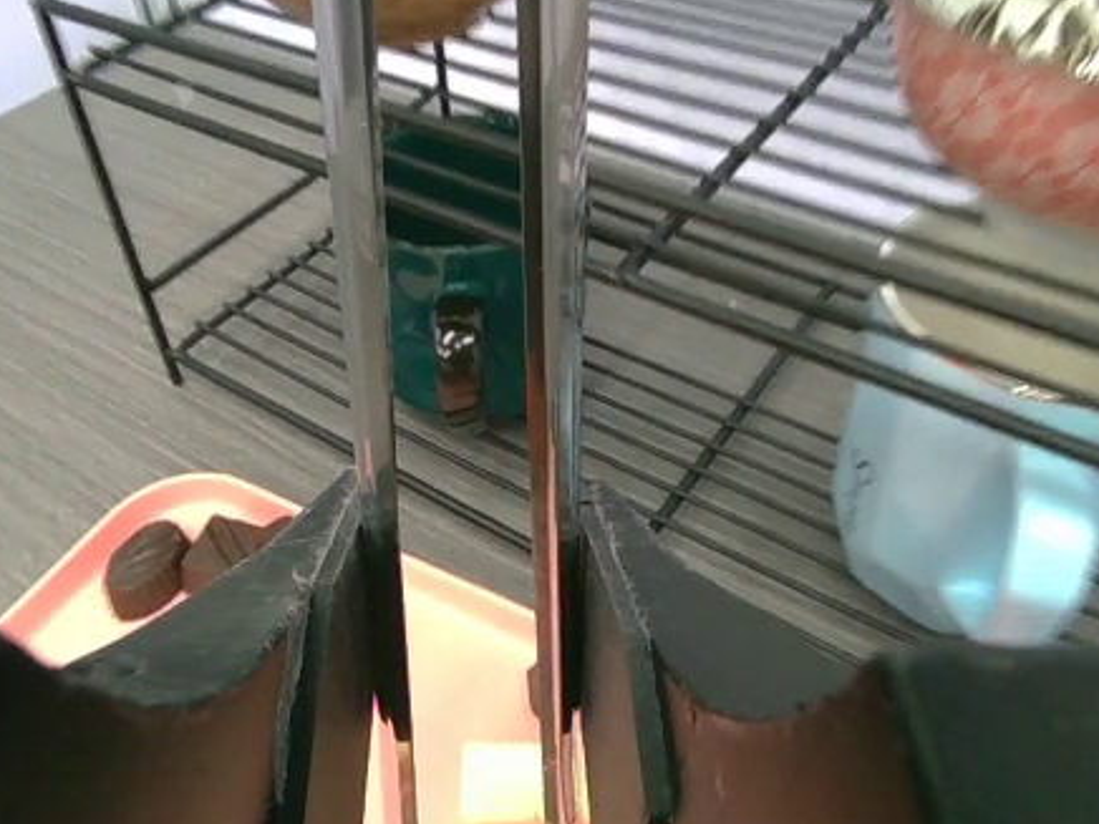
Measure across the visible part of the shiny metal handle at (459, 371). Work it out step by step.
Physical span ~ 4.2 cm
Edges: (457, 295), (461, 426)
Span in pixels = sqrt((461 - 457)**2 + (426 - 295)**2) = 131 px
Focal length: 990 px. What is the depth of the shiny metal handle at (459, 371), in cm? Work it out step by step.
Depth = focal length * physical span / span in pixels = 990 * 4.2 / 131 = 31.7 cm
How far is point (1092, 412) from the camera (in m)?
0.213
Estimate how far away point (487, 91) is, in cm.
56.1
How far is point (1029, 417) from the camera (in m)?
0.213
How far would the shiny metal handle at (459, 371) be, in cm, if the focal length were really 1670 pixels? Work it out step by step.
Depth = focal length * physical span / span in pixels = 1670 * 4.2 / 131 = 53.5 cm
